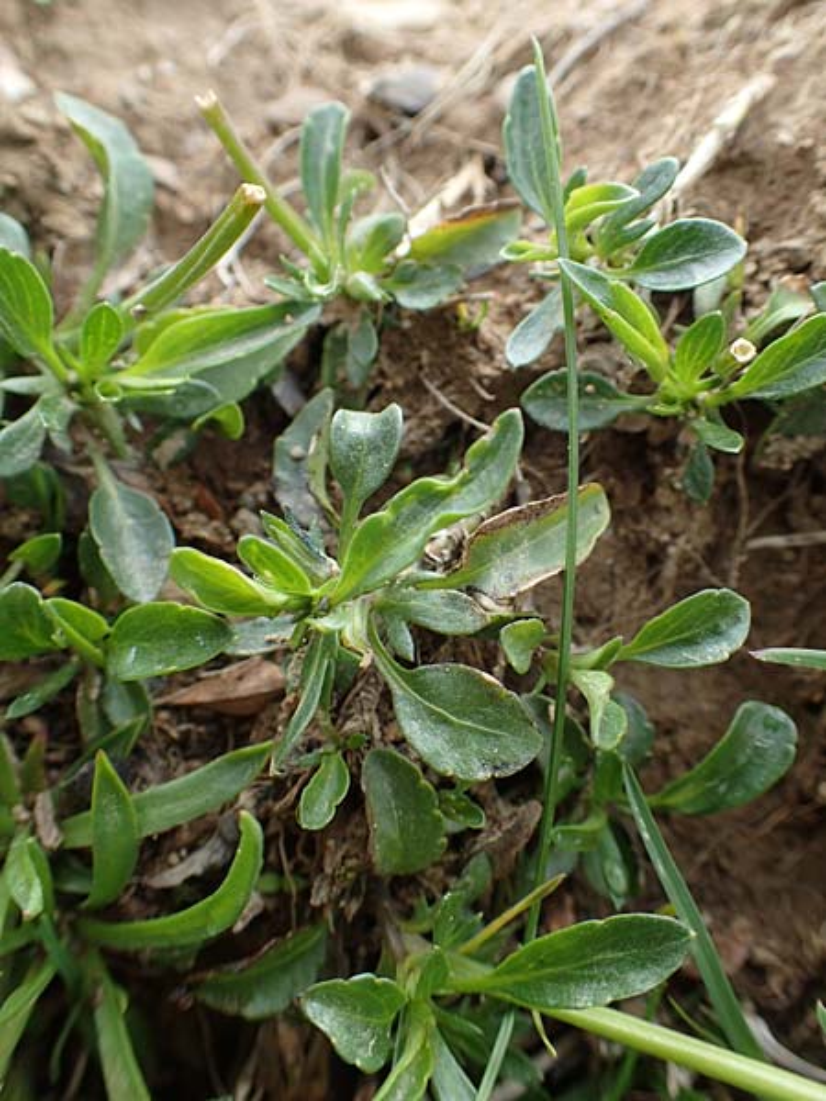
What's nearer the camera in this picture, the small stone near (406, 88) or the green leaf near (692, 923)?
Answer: The green leaf
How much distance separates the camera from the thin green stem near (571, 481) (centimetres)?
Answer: 22 cm
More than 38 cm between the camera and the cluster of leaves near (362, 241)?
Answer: No
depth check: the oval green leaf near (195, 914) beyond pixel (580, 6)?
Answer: No
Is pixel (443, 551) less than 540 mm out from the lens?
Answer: Yes
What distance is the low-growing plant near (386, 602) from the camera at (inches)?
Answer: 9 in
